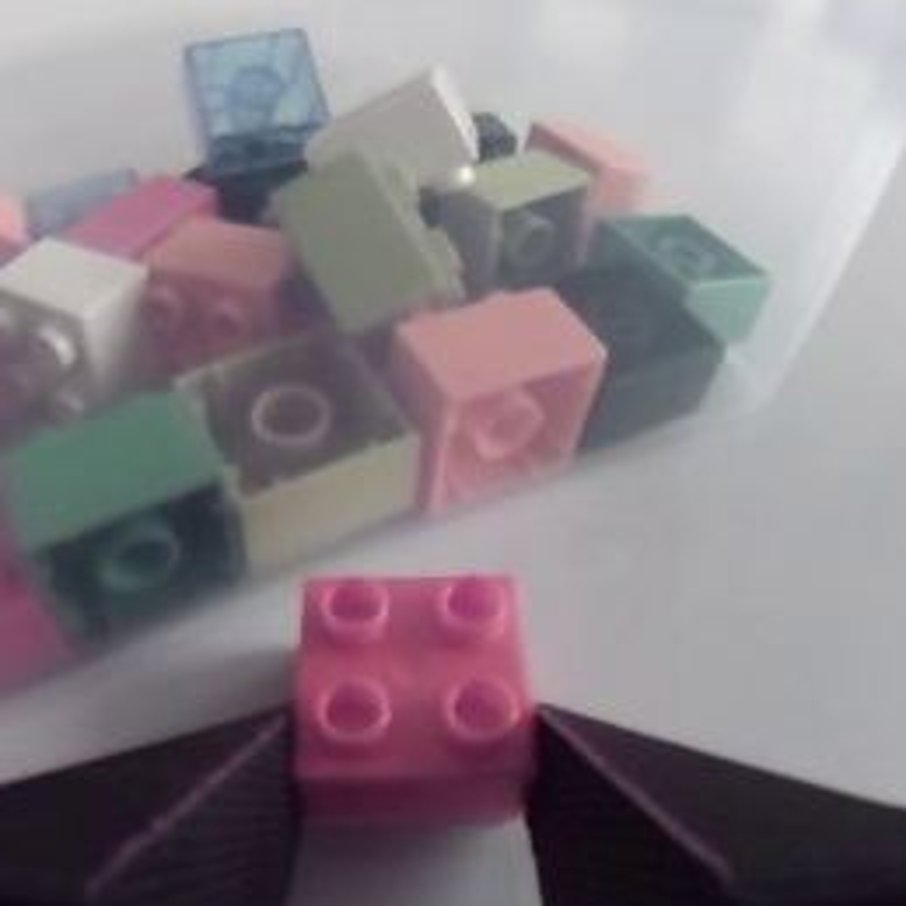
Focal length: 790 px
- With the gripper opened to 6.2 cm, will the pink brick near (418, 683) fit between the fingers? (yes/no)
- Yes.
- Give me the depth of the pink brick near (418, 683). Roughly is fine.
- In camera coordinates, the pink brick near (418, 683) has a depth of 10 cm.
